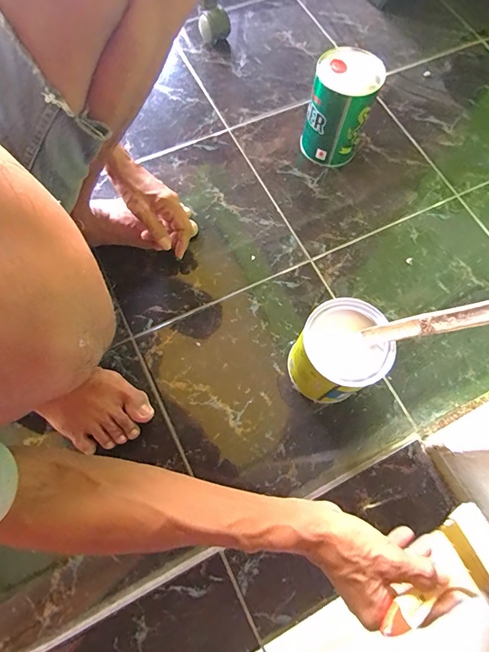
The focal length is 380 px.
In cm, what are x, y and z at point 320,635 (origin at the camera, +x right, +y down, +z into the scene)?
(8.6, 35.2, 42.6)

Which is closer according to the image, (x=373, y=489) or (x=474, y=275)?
(x=373, y=489)

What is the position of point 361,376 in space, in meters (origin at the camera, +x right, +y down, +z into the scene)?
(0.131, 0.056, 0.424)

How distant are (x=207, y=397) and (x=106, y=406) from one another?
13.1cm

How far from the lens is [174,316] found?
0.563 meters

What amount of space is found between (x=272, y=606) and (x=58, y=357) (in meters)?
0.429

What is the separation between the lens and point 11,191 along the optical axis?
12.7 centimetres

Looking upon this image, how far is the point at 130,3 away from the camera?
27.7cm

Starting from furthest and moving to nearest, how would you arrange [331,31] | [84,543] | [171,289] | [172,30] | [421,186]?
[331,31]
[421,186]
[171,289]
[172,30]
[84,543]

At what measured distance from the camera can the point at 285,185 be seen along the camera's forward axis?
652 millimetres

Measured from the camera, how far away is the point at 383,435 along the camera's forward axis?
0.517 meters

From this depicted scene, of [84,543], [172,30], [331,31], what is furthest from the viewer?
[331,31]

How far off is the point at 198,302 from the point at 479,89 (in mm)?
717

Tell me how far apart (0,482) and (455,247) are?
0.678 meters

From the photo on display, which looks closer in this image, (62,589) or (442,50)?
(62,589)

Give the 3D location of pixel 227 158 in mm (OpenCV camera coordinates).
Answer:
(-30, -298, 671)

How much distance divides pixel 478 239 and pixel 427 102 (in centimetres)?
31.1

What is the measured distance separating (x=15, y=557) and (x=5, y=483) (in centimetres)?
28.8

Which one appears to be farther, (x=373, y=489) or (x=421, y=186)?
(x=421, y=186)

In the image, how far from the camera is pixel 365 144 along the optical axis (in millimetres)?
694

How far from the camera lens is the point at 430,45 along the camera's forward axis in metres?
0.821

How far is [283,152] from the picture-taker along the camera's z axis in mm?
680

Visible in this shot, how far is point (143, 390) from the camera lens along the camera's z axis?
52.4 cm
